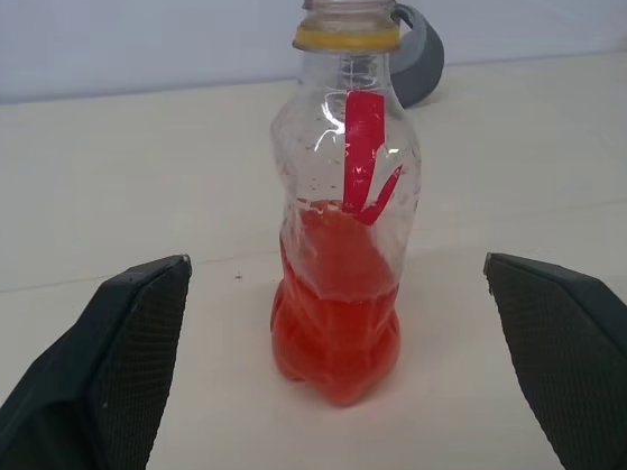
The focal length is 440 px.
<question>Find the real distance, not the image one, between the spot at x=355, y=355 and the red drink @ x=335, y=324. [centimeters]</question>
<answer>1.8 centimeters</answer>
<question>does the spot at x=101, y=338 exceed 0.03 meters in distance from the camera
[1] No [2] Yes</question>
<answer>[2]</answer>
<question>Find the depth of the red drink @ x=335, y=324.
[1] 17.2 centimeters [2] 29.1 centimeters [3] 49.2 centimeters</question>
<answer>[1]</answer>
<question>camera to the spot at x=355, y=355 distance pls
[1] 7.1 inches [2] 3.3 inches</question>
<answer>[1]</answer>
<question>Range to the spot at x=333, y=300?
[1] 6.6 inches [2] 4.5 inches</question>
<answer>[1]</answer>
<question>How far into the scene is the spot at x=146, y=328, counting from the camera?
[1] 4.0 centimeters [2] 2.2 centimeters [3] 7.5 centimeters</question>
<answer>[3]</answer>
